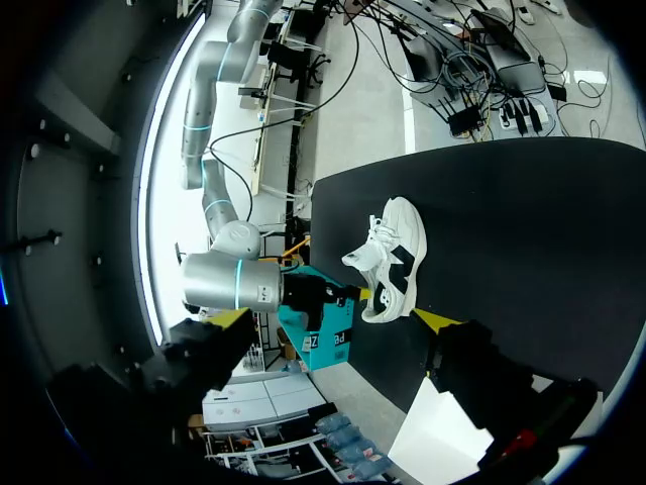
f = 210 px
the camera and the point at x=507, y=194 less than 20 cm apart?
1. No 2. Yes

1

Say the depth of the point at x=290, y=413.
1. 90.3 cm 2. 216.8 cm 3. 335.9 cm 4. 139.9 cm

2

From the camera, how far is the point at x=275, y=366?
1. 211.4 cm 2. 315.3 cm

2

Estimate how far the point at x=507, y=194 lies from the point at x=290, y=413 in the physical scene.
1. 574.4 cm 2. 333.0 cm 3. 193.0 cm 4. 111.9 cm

2

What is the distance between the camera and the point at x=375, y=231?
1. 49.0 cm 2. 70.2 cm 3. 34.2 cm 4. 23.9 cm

1

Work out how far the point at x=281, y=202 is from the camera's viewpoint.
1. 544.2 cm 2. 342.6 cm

2

